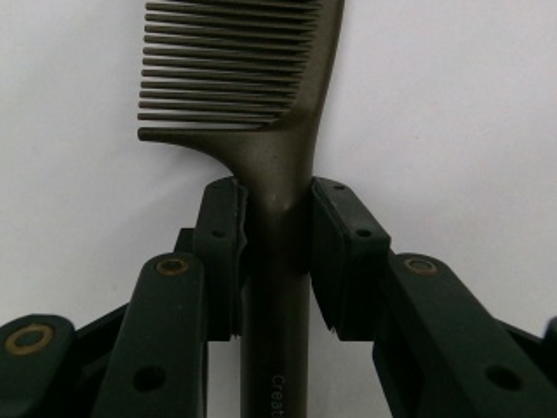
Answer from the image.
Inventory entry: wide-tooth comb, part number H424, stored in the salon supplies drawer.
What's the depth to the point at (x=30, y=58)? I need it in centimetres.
10.5

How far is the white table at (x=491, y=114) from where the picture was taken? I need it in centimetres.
10.6

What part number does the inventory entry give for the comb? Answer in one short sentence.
The part number given is H424.

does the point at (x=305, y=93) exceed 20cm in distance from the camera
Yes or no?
No.

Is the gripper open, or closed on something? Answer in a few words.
Closed on the comb's handle.

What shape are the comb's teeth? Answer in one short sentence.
The teeth are long, thin and straight.

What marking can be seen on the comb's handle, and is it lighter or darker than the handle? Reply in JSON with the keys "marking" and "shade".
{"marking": "printed lettering", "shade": "lighter"}

